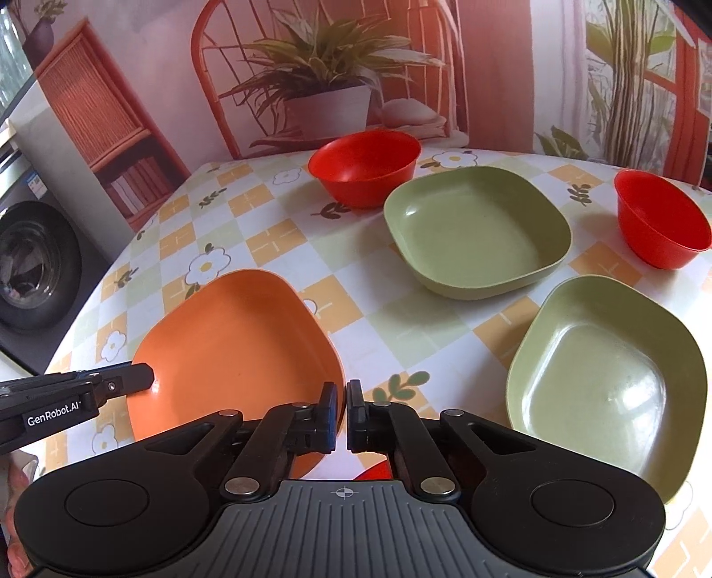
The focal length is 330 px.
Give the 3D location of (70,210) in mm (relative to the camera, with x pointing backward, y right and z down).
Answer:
(-1005, -1139, -420)

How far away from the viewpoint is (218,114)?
49.2 cm

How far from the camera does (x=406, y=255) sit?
0.251 metres

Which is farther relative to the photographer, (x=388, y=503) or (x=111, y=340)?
(x=111, y=340)

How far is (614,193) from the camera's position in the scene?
0.889 ft

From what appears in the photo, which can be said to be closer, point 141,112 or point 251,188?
point 251,188

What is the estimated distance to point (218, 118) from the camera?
0.501 meters

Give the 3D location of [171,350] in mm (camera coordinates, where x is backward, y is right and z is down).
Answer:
(-203, -114, 27)

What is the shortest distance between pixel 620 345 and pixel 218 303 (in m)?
0.286

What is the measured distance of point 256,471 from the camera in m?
0.061

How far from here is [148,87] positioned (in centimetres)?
42.1

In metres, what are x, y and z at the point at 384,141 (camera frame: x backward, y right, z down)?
(-0.347, 0.050, -0.196)

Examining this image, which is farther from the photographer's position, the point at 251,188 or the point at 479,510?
the point at 251,188

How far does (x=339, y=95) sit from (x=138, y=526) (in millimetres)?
569

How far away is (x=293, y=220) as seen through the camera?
14.15 inches

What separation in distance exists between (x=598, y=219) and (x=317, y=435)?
34.1 cm

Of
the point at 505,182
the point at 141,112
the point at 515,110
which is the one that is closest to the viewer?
the point at 505,182

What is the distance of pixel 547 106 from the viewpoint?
14.93 inches

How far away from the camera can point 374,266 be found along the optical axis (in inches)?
11.30

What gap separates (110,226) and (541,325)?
150.1 cm

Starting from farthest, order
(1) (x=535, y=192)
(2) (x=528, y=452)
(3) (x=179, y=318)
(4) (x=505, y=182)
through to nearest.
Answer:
(4) (x=505, y=182) > (1) (x=535, y=192) > (3) (x=179, y=318) > (2) (x=528, y=452)

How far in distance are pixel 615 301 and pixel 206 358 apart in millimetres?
288

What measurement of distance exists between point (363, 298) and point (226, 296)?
11.1cm
